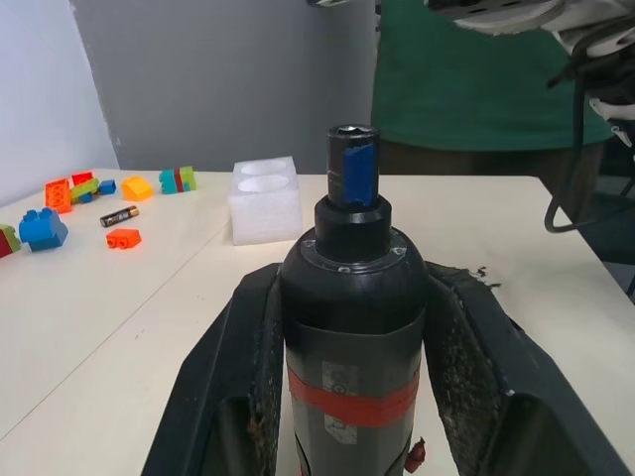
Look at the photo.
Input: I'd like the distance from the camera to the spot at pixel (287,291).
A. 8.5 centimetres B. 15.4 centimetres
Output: A. 8.5 centimetres
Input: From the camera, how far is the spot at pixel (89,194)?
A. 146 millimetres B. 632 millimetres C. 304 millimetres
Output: B. 632 millimetres
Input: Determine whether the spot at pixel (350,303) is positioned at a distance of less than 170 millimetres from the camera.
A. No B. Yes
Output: B. Yes
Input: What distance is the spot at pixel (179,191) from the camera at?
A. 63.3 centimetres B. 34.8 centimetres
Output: A. 63.3 centimetres
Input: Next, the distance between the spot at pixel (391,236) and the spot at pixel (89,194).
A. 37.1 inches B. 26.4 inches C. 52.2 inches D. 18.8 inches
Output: B. 26.4 inches
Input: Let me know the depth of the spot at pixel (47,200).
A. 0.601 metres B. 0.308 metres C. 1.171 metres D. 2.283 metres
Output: A. 0.601 metres
